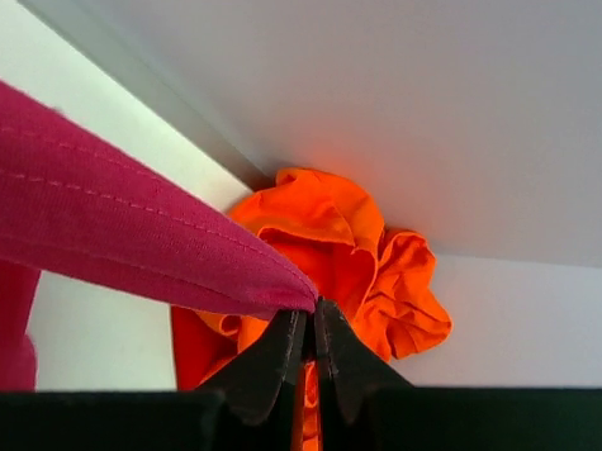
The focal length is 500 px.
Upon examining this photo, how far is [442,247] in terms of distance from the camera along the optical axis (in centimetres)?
48.3

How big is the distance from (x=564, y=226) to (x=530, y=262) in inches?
3.82

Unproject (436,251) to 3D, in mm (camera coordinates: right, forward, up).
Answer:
(136, 500, -26)

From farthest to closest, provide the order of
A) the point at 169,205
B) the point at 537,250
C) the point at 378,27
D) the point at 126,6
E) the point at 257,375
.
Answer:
the point at 537,250, the point at 126,6, the point at 378,27, the point at 169,205, the point at 257,375

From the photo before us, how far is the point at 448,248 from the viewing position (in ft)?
1.584

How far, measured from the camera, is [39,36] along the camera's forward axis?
243 mm

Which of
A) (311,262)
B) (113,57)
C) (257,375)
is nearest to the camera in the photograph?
(257,375)

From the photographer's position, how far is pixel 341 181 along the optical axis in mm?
390

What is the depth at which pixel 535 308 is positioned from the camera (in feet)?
1.455

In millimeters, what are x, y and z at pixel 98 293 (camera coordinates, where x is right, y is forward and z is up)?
(-113, 278, -38)

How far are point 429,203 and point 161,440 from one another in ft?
1.249

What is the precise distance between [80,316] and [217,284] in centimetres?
17.5

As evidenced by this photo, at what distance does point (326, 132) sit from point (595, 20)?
172 millimetres

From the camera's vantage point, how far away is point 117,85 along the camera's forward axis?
28.1 centimetres

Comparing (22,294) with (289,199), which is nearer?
(22,294)

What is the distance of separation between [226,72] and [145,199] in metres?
0.194

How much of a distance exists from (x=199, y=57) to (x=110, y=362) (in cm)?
18.2

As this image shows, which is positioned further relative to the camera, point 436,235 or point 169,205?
point 436,235

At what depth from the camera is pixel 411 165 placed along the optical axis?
34.4cm

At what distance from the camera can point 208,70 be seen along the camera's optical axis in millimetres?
296

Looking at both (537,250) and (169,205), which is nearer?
(169,205)

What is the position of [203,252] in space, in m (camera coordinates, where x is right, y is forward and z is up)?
(-0.024, 0.124, -0.007)

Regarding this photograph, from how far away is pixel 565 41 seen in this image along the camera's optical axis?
204 mm
